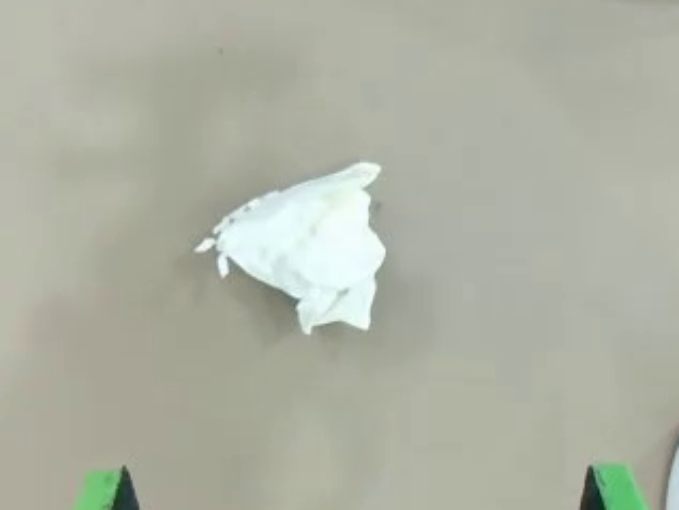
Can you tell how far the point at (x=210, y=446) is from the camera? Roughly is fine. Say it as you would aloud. Thirty-one centimetres.
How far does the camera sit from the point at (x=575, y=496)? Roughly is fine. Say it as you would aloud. Thirty-five centimetres.
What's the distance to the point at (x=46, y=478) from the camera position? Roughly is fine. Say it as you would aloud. Thirty centimetres.
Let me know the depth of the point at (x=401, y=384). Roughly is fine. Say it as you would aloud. Thirty-three centimetres.
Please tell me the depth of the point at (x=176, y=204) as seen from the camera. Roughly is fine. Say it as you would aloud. Thirty centimetres.
